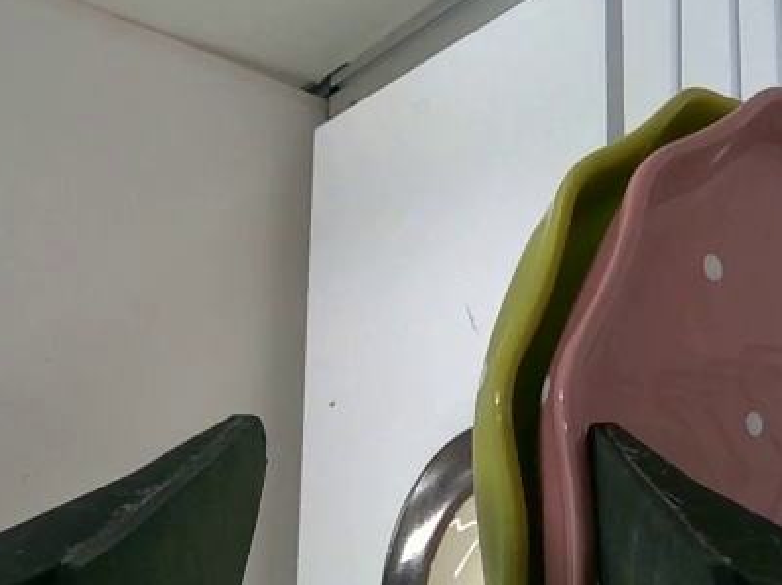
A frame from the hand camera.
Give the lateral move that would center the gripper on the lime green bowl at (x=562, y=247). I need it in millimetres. Right: 29 mm.
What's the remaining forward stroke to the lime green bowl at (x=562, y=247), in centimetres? Roughly 3.3 cm.
